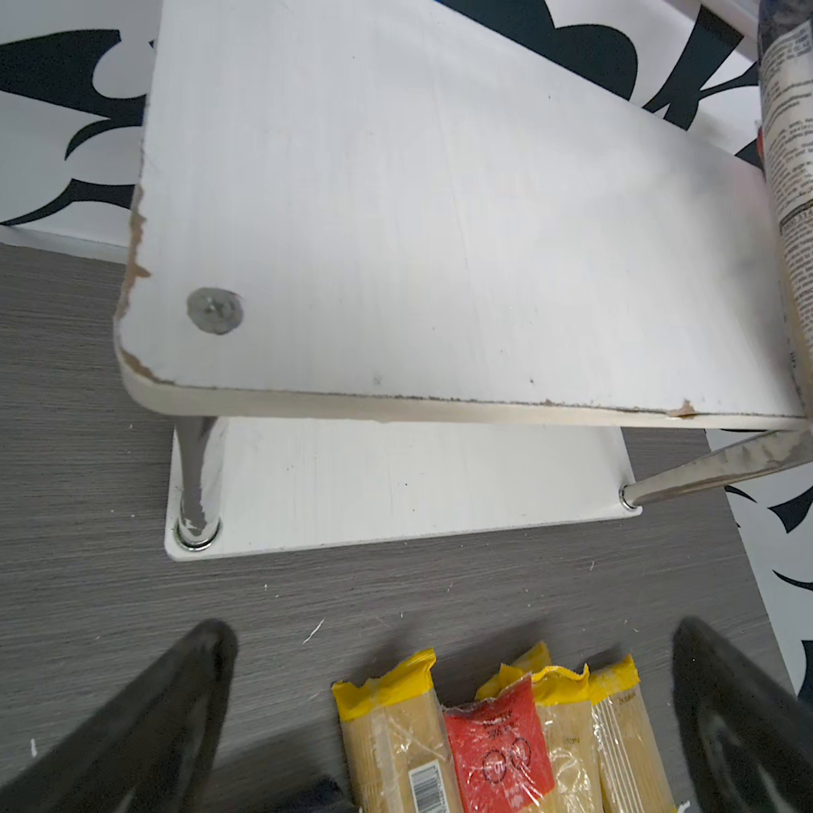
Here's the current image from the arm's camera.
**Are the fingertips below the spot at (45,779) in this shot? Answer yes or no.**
No.

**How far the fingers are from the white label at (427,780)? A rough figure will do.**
The separation between the fingertips and the white label at (427,780) measures 349 millimeters.

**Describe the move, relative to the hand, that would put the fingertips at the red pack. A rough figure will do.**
I can touch the red pack with my fingertips by moving 44 millimeters to the right, 324 millimeters down and 157 millimeters forward.

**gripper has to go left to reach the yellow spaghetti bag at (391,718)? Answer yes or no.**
Yes

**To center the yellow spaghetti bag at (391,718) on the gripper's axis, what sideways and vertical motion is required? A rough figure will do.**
The alignment correction needed for the yellow spaghetti bag at (391,718) in the end effector's frame is 42 millimeters to the left and 299 millimeters down.

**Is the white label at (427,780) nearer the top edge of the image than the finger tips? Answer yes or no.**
No.

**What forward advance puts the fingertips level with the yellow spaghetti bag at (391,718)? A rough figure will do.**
Only counting the approach direction, the yellow spaghetti bag at (391,718) is forward of the fingertip plane by 154 millimeters.

